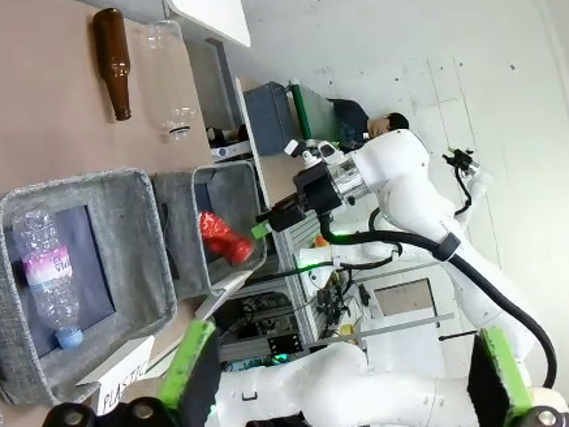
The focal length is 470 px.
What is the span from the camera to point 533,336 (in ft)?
2.392

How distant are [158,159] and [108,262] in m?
0.274

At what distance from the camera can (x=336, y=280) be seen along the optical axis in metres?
2.372

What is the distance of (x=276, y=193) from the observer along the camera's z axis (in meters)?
2.108

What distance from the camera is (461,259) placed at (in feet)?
2.408

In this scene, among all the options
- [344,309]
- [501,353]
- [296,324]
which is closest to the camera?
[501,353]

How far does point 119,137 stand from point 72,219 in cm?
20.5

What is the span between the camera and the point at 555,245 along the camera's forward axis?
135.21 inches

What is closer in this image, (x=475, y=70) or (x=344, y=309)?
(x=344, y=309)

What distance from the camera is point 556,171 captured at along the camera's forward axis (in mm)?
3336

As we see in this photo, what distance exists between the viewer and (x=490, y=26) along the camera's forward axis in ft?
10.771

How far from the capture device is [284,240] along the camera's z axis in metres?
2.064

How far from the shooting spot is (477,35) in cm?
333.0

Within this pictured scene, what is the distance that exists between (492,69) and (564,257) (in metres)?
1.653

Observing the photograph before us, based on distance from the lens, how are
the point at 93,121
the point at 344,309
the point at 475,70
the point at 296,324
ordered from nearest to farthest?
the point at 93,121 → the point at 296,324 → the point at 344,309 → the point at 475,70

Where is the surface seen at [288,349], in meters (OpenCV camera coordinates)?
(0.014, 0.630, 2.129)

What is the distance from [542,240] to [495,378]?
3938 mm

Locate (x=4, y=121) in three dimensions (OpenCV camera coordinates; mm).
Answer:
(-354, -115, 517)

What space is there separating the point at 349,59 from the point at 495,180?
5.012 feet

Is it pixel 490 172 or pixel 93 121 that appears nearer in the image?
pixel 93 121

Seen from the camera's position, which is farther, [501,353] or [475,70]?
[475,70]

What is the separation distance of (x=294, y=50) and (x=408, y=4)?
1.005 metres

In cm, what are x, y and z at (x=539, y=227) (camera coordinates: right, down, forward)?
(206.9, 10.8, 345.4)
